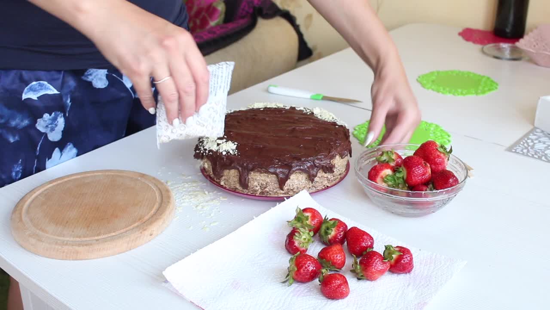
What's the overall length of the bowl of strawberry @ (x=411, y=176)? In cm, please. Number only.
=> 14.6
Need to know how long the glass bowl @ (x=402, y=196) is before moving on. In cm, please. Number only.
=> 13.5
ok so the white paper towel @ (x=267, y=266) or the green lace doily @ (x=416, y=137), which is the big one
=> white paper towel
